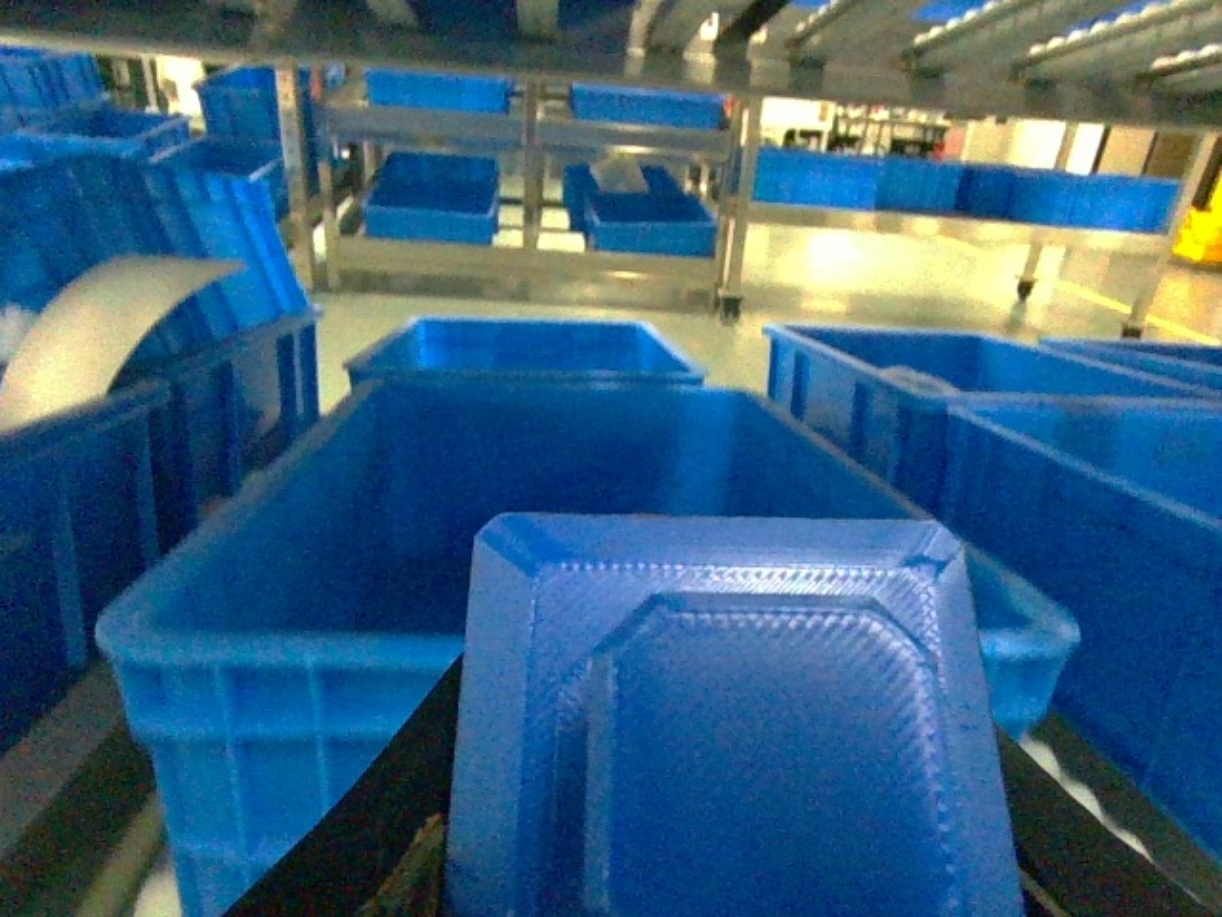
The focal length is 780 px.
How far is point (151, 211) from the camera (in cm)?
62.9
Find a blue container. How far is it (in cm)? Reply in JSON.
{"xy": [680, 682], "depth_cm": 6.1}
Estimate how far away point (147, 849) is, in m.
0.349
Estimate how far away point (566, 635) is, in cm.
6.3
